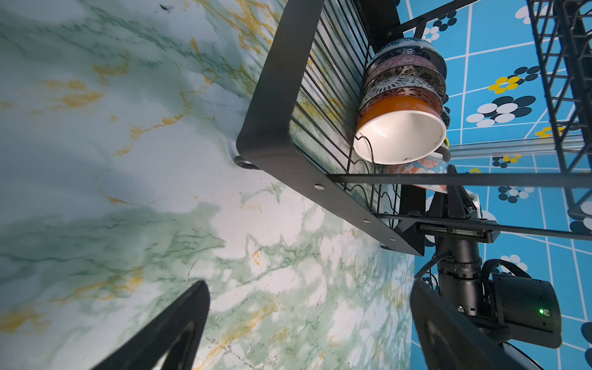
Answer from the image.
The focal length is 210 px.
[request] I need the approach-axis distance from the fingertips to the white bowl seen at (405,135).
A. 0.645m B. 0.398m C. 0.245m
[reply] C
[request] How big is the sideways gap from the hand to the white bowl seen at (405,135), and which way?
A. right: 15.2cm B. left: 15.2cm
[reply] A
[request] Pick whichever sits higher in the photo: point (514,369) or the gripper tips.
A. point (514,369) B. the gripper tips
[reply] B
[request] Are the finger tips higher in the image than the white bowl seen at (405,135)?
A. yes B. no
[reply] B
